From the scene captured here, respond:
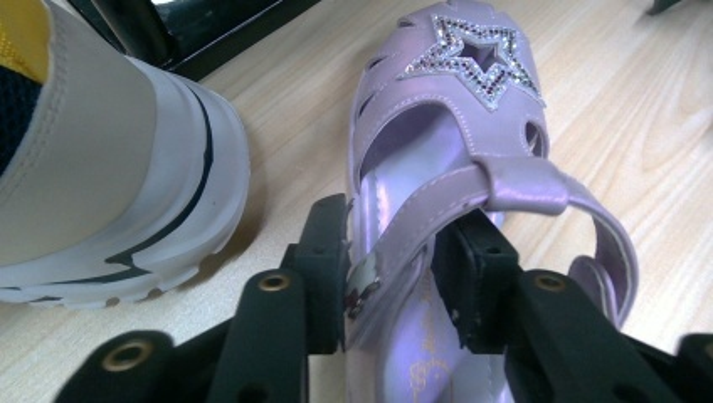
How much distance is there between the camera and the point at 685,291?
0.15m

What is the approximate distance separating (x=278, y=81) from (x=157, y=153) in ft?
0.26

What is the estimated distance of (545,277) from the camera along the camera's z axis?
0.07m

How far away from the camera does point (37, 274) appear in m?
0.10

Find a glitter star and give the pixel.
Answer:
[471,62]

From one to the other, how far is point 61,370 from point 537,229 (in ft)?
0.59

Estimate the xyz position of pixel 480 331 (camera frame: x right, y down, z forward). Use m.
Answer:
(0.026, 0.028, 0.078)

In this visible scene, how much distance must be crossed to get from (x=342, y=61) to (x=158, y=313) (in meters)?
0.13

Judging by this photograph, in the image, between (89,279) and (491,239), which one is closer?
(491,239)

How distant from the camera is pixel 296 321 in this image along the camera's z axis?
0.201 feet

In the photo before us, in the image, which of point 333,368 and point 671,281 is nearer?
point 333,368

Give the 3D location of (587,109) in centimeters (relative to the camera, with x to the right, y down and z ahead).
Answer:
(11.1, -4.4, 17.4)

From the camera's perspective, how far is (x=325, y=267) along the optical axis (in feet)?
0.25

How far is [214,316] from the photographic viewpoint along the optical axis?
0.13 metres

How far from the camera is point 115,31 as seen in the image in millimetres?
127

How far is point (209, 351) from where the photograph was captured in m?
0.06

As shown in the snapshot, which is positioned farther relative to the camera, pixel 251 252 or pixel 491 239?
pixel 251 252

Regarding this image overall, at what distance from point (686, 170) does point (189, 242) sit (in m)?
0.21
